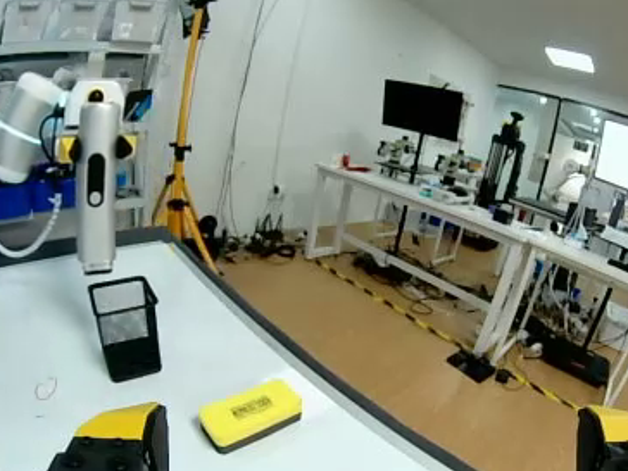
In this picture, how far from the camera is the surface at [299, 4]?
The depth is 258.1 centimeters.

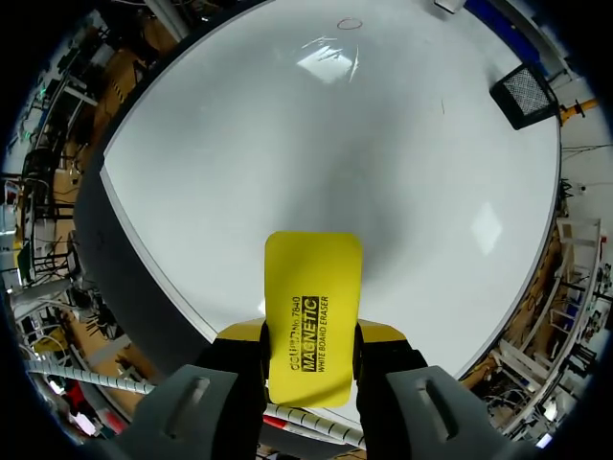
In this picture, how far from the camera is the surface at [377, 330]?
The depth is 8.3 centimeters.

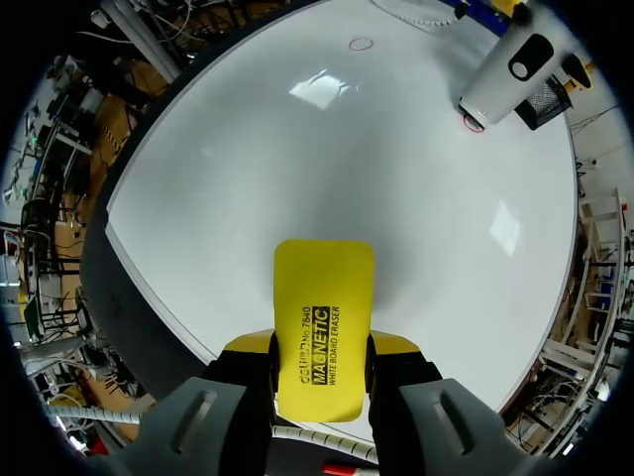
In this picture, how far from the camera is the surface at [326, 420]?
The depth is 8.1 centimeters.

